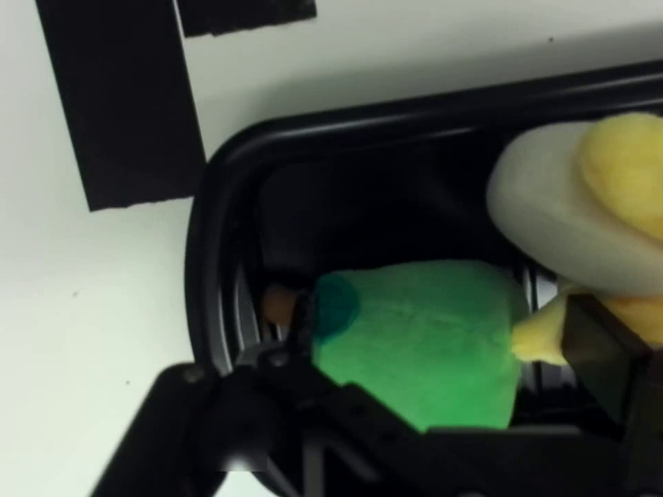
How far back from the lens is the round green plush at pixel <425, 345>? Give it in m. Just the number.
0.165
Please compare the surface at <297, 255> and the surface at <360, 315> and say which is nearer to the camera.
surface at <360, 315>
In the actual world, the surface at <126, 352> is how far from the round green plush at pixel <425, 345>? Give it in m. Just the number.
0.132
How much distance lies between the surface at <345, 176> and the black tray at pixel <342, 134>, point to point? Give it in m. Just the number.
0.029
